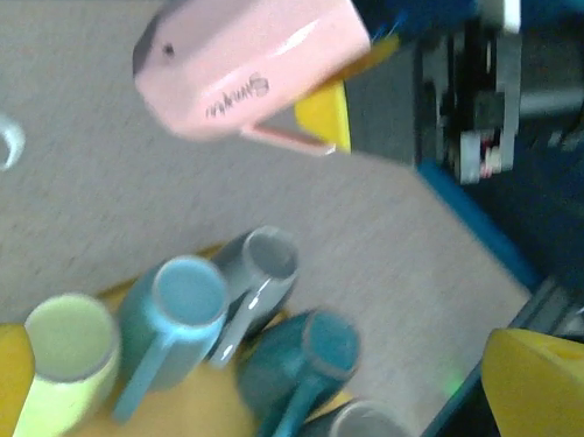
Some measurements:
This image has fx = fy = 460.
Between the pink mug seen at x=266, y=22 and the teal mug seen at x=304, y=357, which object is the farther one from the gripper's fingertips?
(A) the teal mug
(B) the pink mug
A
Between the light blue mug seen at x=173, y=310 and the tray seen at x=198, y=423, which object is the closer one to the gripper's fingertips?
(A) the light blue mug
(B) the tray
A
